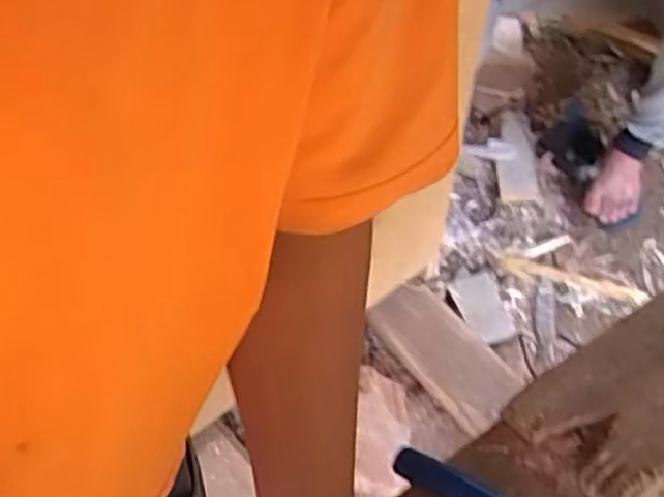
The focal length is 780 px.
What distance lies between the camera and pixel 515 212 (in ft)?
5.61

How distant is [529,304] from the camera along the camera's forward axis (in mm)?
1558

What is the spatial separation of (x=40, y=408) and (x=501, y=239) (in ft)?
4.84

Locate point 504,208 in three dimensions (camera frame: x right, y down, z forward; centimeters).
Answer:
(37.7, -8.7, 172.4)

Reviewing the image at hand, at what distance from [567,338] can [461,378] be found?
0.28 meters

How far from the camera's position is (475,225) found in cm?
169.4

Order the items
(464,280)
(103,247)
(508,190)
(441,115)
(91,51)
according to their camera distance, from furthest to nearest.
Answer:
(508,190)
(464,280)
(441,115)
(103,247)
(91,51)

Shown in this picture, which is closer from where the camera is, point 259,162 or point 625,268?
point 259,162

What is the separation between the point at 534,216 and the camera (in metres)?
1.70

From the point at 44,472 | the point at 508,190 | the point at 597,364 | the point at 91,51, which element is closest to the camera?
the point at 91,51

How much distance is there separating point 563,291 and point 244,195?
4.501ft

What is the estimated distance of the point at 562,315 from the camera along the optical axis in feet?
5.09

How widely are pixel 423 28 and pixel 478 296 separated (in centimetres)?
124.5

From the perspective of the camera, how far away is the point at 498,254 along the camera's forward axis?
1.63 meters

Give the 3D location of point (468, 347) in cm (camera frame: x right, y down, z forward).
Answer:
(25.3, 18.5, 144.4)

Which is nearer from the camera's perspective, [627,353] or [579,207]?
[627,353]

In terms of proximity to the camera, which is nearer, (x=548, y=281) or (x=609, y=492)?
(x=609, y=492)

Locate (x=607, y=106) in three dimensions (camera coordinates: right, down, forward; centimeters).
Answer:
(65.9, -33.7, 189.7)

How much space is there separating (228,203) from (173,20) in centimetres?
8.5

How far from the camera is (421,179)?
1.219 ft

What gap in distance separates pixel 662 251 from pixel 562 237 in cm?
22.3

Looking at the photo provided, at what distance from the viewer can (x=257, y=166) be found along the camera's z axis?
291mm

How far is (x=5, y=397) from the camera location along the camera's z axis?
24.4cm
